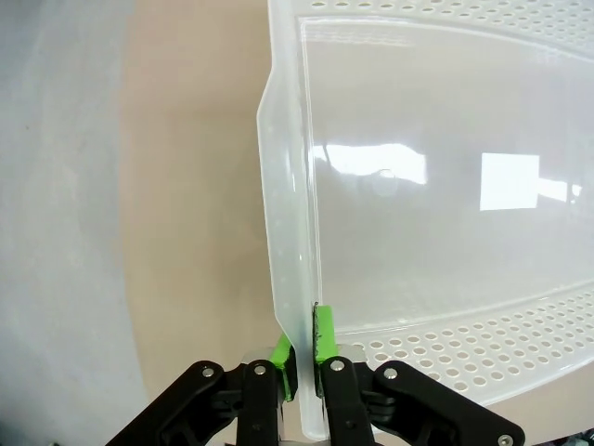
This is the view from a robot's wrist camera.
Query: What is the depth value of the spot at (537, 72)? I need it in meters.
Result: 0.180 m
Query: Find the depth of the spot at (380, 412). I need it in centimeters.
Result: 9.3 cm
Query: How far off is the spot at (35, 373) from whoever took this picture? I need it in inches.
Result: 20.7 in
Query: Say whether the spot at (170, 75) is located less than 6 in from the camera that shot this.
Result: nope
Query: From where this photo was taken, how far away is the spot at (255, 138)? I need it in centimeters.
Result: 21.7 cm
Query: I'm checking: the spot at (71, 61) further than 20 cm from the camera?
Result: yep
